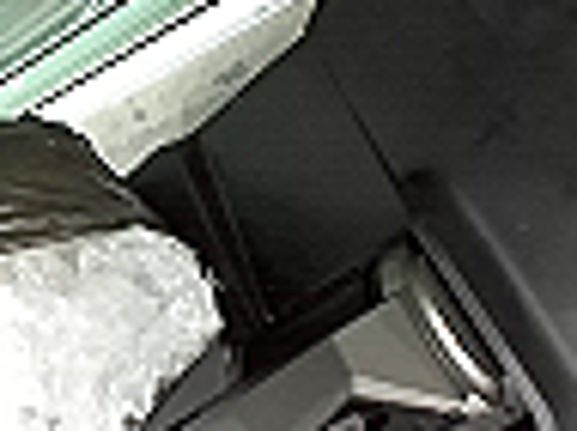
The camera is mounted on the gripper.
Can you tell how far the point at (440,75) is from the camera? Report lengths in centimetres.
47.6cm.
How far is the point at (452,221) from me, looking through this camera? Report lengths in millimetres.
464mm.
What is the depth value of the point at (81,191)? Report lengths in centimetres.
38.7cm.
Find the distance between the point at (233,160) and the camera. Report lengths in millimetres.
590mm.
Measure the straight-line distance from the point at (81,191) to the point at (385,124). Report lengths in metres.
0.266m.
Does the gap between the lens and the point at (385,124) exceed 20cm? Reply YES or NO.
YES.
